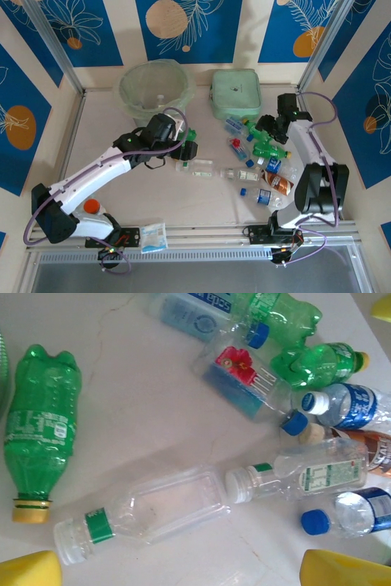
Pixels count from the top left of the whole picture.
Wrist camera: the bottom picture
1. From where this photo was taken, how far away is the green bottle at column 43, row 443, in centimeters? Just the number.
23.7
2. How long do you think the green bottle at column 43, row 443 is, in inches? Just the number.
6.1
